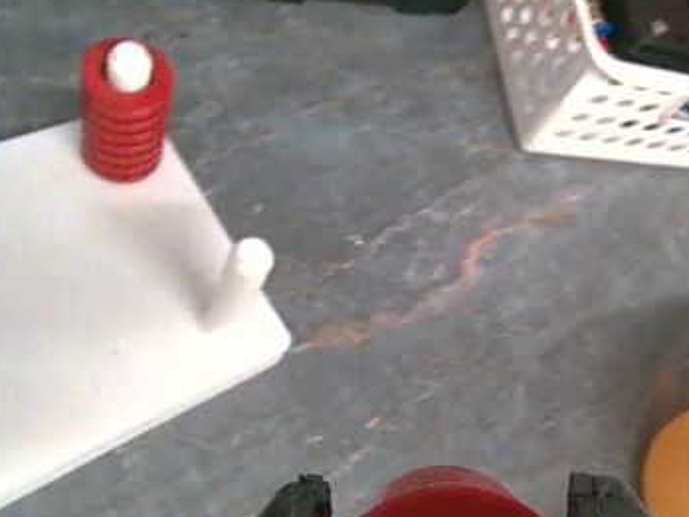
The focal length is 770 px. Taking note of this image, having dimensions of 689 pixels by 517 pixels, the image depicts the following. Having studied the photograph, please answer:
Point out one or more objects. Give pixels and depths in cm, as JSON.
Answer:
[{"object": "white base plate", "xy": [16, 298], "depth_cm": 28.7}]

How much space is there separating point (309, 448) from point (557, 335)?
0.131 metres

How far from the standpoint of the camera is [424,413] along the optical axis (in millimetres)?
321

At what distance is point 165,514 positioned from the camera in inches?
10.95

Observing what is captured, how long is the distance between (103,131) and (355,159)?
12.4cm

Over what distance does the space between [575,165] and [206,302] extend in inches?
8.57

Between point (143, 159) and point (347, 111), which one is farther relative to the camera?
point (347, 111)

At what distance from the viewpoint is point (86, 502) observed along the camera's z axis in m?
0.274

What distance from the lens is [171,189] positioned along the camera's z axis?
0.323 m

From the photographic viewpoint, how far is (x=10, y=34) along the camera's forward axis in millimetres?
356

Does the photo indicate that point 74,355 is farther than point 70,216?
No

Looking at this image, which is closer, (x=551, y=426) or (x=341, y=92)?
(x=551, y=426)

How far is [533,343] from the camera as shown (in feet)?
1.151

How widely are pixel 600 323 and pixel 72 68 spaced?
0.877 ft

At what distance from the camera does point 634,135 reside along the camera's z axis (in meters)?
0.391

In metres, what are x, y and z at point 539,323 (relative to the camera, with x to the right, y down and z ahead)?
(0.092, 0.031, 0.357)

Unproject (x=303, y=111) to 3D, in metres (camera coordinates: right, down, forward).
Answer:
(-0.018, -0.070, 0.379)

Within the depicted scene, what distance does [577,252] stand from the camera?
15.11 inches
